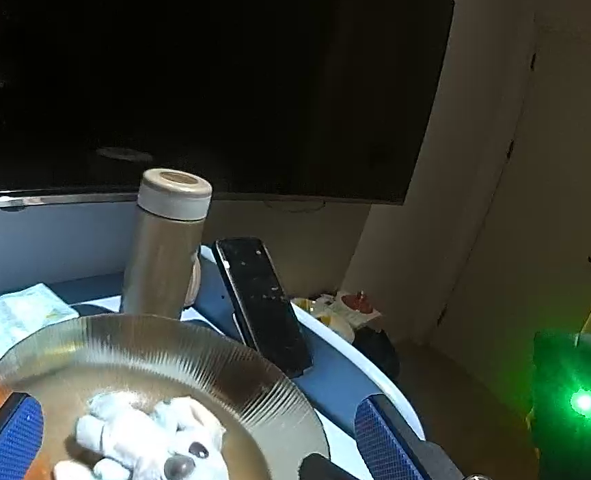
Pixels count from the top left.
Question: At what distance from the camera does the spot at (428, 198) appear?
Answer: 157.1 centimetres from the camera.

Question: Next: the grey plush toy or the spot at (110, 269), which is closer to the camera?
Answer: Closer: the grey plush toy

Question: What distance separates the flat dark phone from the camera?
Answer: 44.1 centimetres.

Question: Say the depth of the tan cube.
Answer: The camera can't see the tan cube from here.

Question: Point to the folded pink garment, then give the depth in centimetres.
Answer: I can't see the folded pink garment here.

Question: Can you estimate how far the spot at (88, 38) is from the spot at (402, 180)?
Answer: Best guess: 79.3 centimetres.

